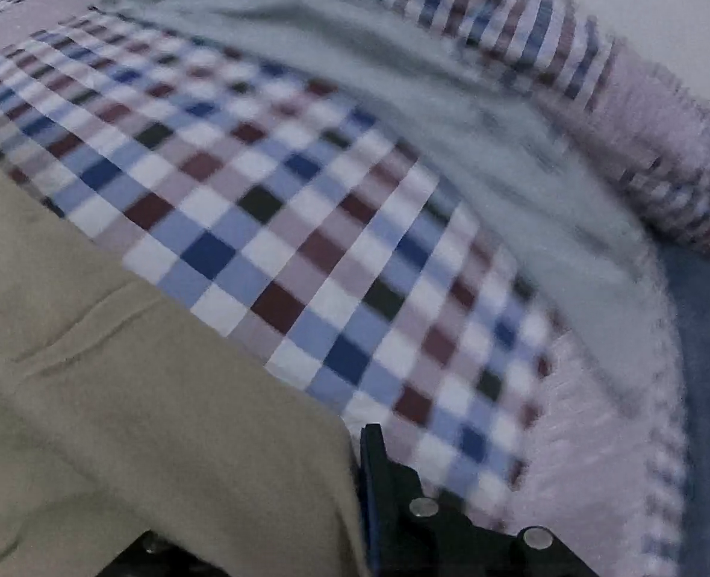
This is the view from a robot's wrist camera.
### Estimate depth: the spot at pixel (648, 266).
Estimated at 54.4 cm.

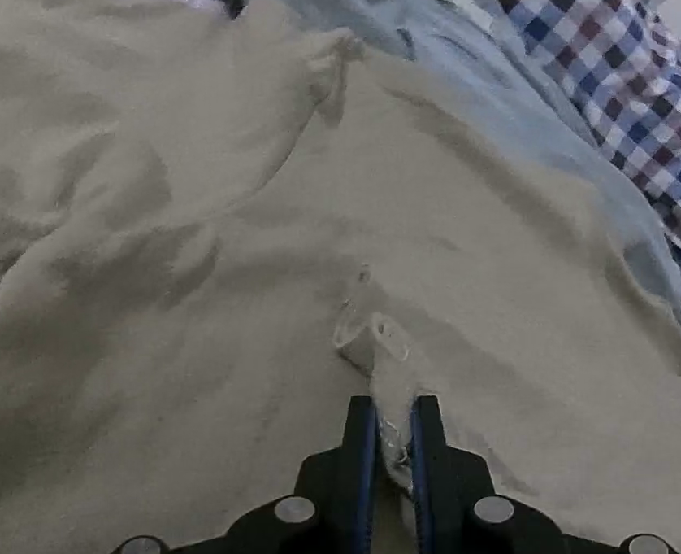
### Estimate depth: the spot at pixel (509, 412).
Estimated at 16.6 cm.

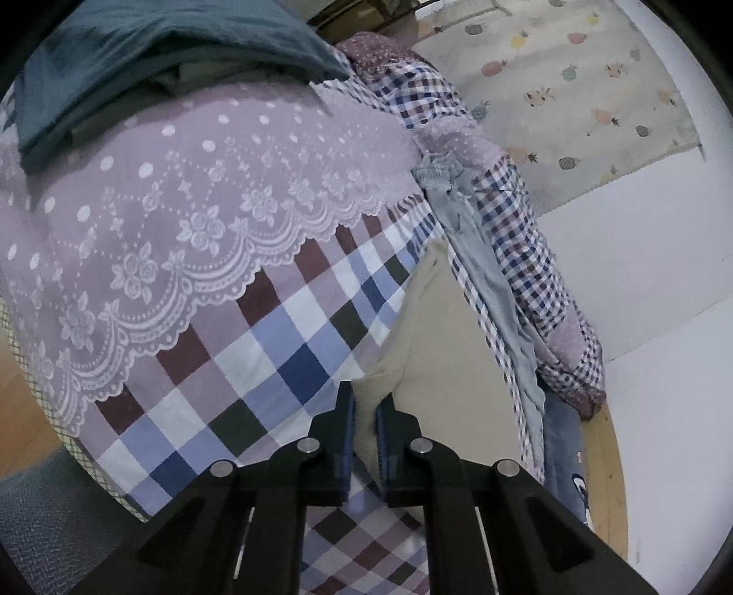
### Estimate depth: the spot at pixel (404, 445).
Estimated at 8.3 cm.

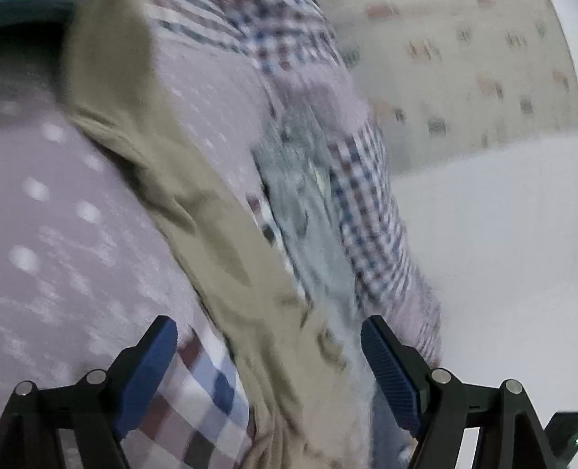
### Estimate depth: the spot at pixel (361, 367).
Estimated at 73.0 cm.

